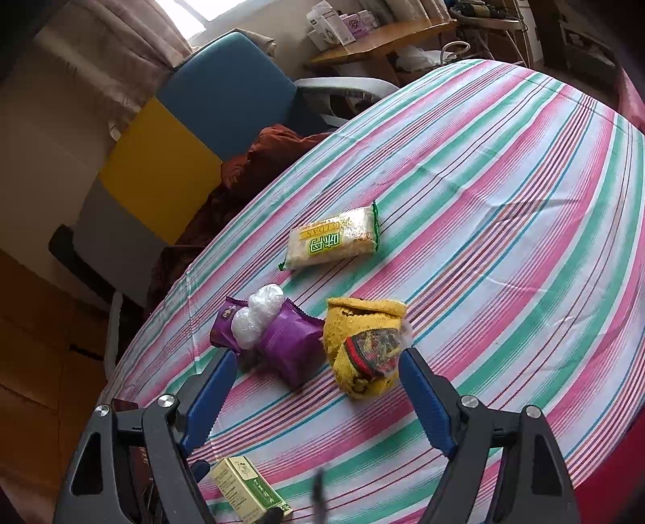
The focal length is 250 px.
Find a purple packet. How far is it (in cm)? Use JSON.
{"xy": [290, 344], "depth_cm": 19.8}
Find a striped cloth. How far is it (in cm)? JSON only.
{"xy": [504, 182], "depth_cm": 17.3}
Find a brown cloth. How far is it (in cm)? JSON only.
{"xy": [247, 173], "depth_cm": 43.7}
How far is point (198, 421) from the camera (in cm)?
6.8
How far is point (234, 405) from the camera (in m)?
0.23
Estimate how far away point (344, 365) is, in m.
0.14
